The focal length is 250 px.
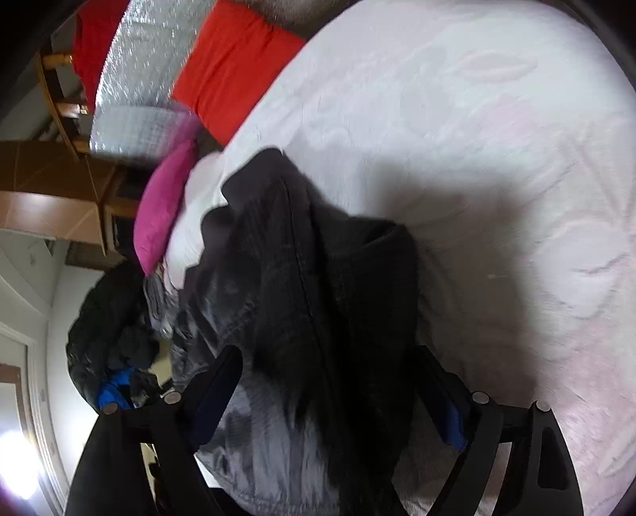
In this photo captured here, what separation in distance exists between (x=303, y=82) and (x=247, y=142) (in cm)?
16.9

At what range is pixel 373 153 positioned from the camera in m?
0.15

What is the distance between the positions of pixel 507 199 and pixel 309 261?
0.333 feet

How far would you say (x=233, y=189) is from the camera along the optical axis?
213 millimetres

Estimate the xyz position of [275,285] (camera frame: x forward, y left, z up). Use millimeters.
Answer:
(118, 23, -3)

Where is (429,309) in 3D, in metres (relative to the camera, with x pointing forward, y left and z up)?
(0.115, -0.054, -0.015)

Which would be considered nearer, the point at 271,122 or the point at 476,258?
the point at 476,258

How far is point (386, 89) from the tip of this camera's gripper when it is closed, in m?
0.20

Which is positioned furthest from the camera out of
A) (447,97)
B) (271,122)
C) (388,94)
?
(271,122)

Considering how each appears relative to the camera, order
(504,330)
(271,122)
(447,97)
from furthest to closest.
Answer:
1. (271,122)
2. (447,97)
3. (504,330)

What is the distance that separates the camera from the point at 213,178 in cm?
54.1

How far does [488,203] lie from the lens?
3.63 inches

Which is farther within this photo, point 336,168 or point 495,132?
point 336,168

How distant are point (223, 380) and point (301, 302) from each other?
48mm

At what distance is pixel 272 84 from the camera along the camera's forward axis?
1.414 ft

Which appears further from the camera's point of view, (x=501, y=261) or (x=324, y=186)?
(x=324, y=186)

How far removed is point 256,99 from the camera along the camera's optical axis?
477mm

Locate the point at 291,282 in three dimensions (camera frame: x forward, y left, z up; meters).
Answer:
(0.114, 0.014, -0.001)

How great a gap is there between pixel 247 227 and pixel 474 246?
5.29 inches

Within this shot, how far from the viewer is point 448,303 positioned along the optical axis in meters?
0.11

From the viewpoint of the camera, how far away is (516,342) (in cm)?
7.8

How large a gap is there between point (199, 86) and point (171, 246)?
1.736 feet

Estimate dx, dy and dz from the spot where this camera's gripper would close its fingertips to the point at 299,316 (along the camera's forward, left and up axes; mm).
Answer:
(-24, 11, 20)

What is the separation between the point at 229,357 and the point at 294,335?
32 mm

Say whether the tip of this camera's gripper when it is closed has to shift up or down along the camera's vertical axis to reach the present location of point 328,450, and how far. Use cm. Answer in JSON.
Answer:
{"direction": "down", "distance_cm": 3.0}

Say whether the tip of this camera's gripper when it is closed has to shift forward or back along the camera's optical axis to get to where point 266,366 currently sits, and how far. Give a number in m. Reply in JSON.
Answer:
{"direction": "back", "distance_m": 0.024}

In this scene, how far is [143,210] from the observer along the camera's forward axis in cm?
61.0
